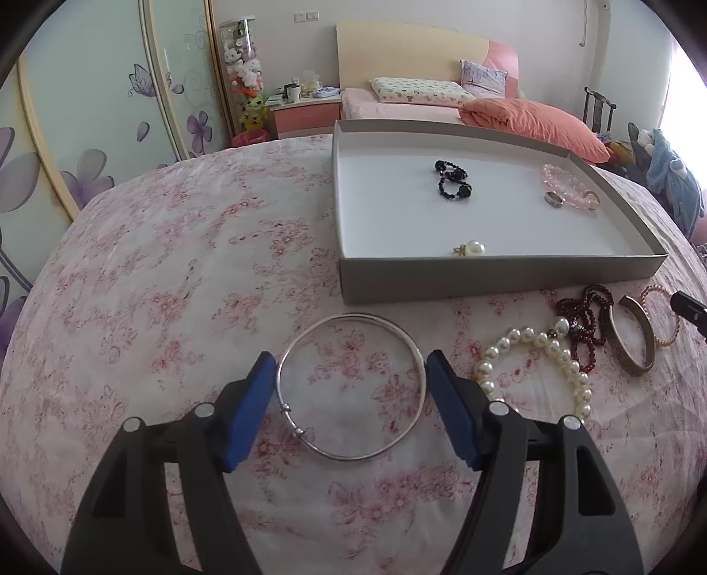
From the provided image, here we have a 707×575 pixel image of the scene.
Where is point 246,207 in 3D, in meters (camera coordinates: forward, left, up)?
(0.207, 0.089, 0.068)

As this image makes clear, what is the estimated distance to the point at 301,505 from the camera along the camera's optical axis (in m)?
0.08

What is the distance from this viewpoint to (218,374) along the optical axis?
0.12 metres

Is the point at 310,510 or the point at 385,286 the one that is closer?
the point at 310,510

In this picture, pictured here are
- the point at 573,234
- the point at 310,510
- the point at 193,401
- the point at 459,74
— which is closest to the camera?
the point at 310,510

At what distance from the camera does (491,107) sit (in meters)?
0.92

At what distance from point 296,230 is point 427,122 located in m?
0.20

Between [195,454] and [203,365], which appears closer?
[195,454]

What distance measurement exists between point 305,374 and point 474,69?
2.27 metres

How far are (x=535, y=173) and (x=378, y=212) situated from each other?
21.9 centimetres

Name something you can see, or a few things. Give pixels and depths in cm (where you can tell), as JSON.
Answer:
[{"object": "pink bead bracelet", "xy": [568, 184]}, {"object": "black bead bracelet", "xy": [451, 177]}, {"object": "thin silver bangle", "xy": [354, 315]}, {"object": "ring", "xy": [553, 200]}, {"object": "grey tray", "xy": [486, 279], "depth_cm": 13.2}, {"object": "pearl pendant", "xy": [472, 249]}]

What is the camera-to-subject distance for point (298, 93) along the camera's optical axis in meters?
1.45

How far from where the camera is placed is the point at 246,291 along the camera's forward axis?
154mm

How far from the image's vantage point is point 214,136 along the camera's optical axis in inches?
58.25

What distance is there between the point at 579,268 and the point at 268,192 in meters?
0.25

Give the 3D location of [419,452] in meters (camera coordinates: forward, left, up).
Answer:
(0.098, -0.028, -0.069)

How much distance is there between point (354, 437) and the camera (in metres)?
0.10

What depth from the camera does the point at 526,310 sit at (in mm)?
139
